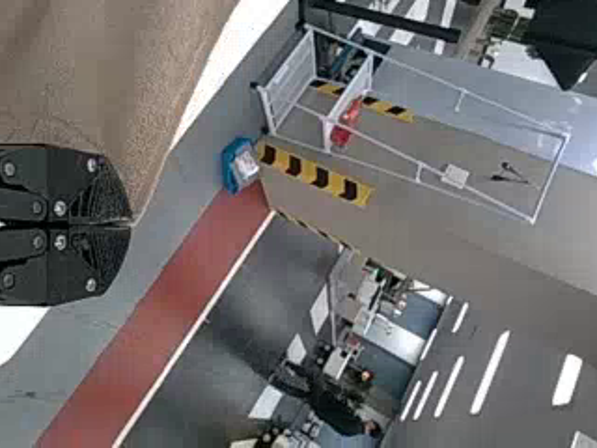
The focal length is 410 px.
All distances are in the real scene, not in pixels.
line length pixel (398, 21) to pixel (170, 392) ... 301.9 centimetres.
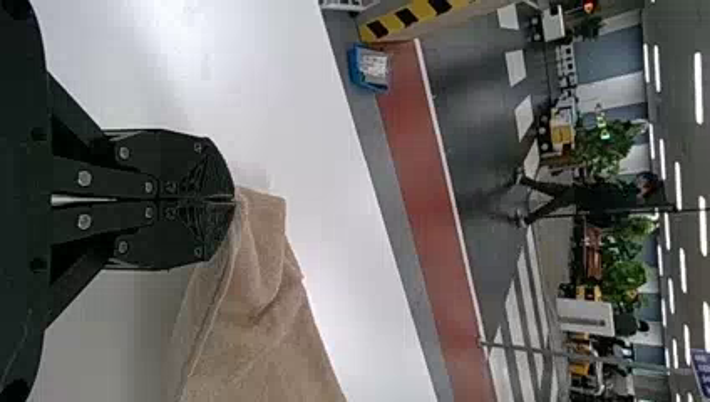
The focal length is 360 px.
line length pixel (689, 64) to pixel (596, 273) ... 504.5 centimetres.
